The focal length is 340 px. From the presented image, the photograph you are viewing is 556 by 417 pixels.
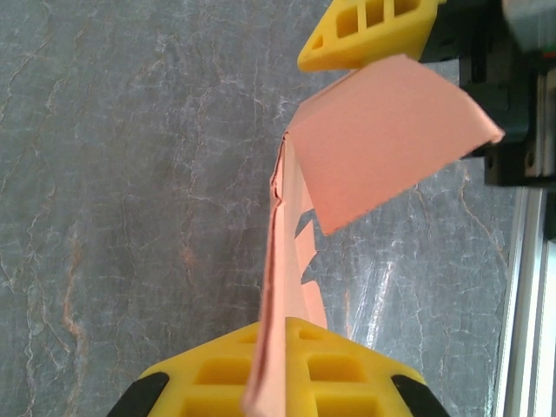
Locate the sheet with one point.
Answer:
[382,139]

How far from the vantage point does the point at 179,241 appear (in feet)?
1.102

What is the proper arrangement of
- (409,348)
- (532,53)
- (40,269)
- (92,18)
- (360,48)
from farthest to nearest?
(92,18)
(409,348)
(40,269)
(360,48)
(532,53)

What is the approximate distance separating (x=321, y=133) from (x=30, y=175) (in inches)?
12.94

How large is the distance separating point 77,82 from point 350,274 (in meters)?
0.354

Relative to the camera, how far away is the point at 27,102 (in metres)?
0.340

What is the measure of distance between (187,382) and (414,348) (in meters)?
0.360

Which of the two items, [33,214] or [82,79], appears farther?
[82,79]

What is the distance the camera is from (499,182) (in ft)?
0.446

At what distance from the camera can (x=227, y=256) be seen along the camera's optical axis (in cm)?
34.3

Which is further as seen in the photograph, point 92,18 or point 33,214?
point 92,18

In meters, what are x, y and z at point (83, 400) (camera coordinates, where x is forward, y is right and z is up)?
(0.282, -0.158, -0.159)

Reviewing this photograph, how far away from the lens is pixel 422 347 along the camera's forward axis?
36.2cm

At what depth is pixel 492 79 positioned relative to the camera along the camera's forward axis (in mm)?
126

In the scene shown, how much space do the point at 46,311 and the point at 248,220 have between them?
19.8 cm

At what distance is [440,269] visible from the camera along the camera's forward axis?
0.393 meters

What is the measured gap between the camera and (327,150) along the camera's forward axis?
101 mm

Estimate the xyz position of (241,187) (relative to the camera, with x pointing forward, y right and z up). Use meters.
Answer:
(0.367, -0.034, 0.024)
